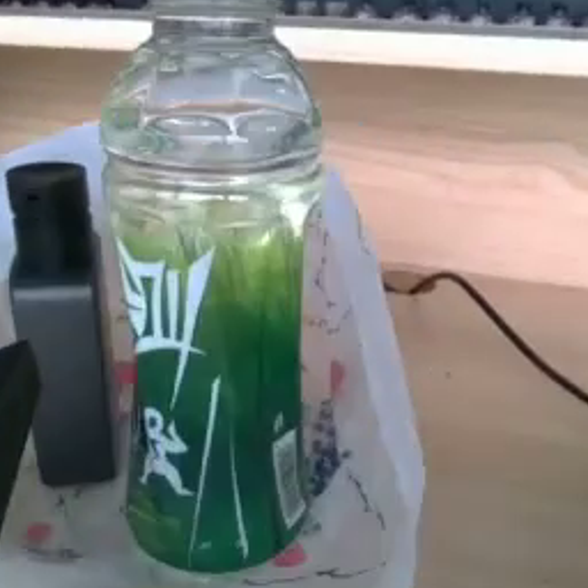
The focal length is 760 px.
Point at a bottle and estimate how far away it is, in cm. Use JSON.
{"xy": [210, 118], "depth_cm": 16.0}
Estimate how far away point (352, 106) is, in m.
0.525
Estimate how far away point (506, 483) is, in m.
0.349
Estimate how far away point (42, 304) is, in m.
0.274
